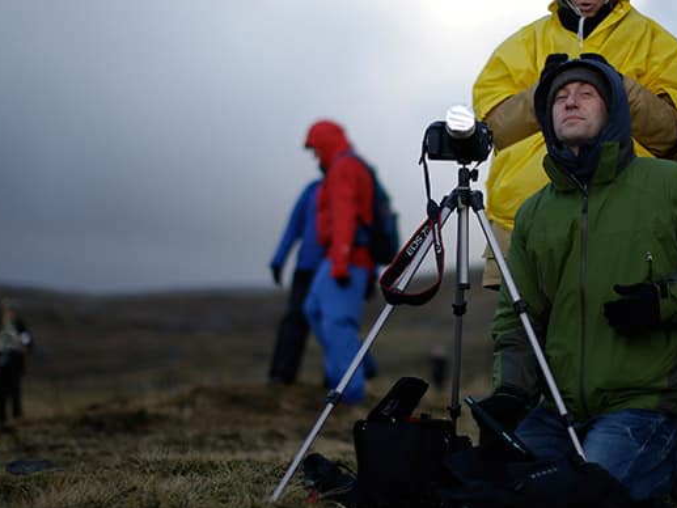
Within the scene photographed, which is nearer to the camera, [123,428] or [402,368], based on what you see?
[123,428]

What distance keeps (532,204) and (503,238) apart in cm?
66

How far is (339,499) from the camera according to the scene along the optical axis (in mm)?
4187

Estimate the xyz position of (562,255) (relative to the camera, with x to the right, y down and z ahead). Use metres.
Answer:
(0.98, 0.01, 4.33)

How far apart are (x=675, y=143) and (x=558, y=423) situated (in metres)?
1.62

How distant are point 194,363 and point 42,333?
18.7 metres

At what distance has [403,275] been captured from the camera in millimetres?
4380

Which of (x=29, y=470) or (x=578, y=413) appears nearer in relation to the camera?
(x=578, y=413)

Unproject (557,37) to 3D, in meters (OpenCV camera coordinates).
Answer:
(1.17, -1.16, 5.21)

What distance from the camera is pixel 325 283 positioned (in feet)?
37.9

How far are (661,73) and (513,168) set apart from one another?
90cm

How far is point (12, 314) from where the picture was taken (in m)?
16.1

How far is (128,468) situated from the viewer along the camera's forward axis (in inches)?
214

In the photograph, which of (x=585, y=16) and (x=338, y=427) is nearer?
(x=585, y=16)

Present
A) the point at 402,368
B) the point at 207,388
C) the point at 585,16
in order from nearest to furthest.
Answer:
the point at 585,16
the point at 207,388
the point at 402,368

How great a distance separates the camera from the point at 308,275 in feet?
42.0

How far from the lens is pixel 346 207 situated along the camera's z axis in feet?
37.6

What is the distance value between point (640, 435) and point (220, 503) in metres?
1.69

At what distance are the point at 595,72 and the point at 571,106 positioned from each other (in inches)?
7.5

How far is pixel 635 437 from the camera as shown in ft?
13.1

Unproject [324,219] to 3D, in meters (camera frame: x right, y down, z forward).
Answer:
(-0.16, -0.41, 11.82)

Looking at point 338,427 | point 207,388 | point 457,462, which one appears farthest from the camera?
point 207,388

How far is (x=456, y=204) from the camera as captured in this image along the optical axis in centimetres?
443
